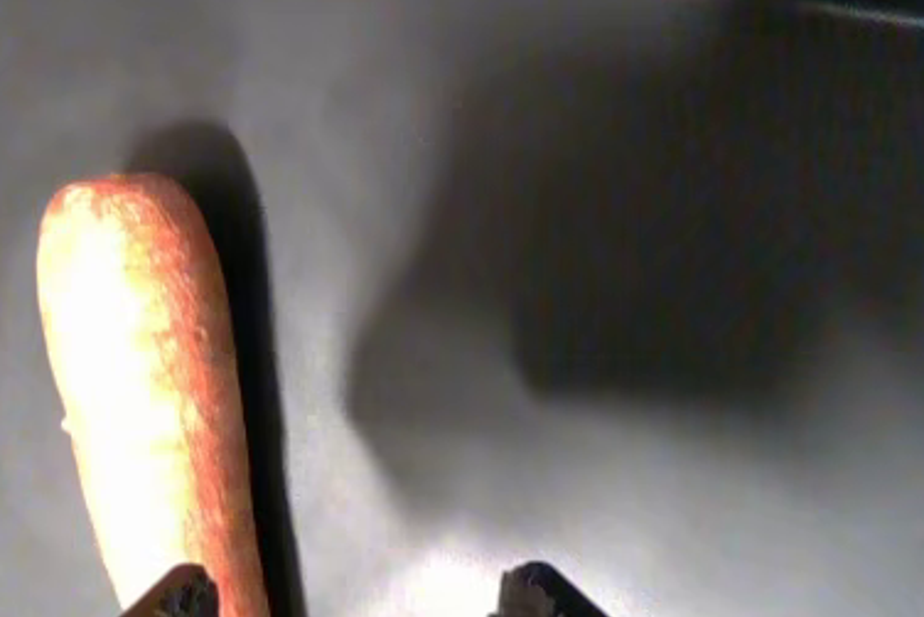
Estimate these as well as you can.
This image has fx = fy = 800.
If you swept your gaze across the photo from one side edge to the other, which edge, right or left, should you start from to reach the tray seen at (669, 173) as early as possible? right
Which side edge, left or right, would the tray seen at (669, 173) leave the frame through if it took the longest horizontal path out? left
